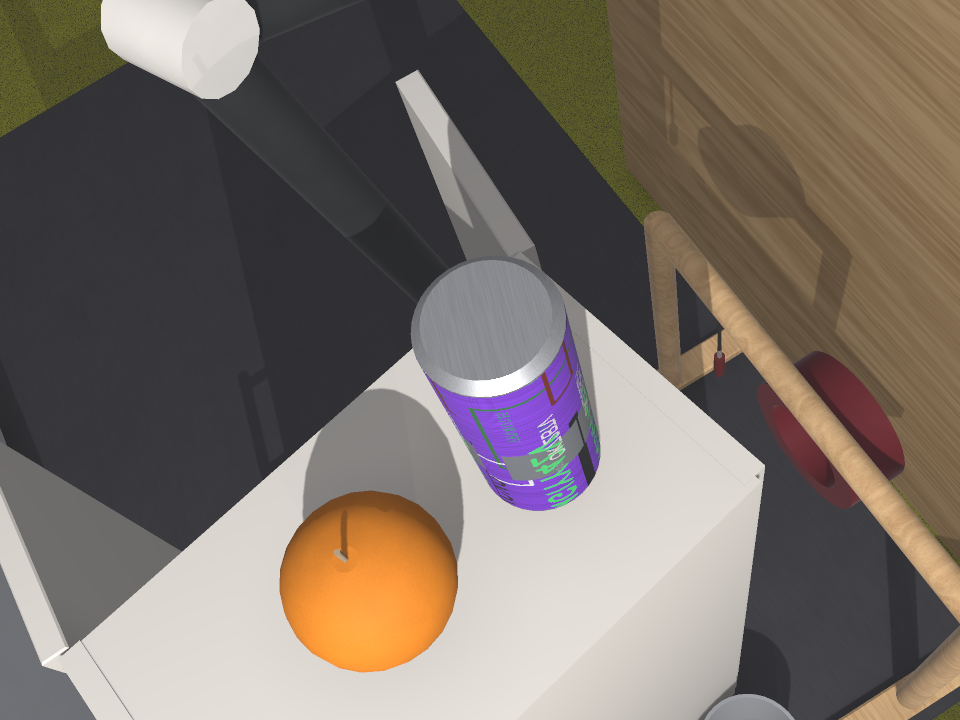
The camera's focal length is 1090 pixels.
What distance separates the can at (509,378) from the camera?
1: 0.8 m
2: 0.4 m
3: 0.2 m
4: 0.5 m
2
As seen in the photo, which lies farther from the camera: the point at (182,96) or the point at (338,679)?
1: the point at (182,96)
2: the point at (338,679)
1
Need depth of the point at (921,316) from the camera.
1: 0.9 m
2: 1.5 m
2
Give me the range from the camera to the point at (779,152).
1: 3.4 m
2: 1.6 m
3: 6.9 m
2
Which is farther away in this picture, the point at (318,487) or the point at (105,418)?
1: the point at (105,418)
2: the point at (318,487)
1
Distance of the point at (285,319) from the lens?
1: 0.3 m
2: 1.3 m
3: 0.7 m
2
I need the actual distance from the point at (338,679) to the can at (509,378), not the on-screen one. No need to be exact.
0.2 m
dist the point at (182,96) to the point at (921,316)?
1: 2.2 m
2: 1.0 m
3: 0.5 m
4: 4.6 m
2
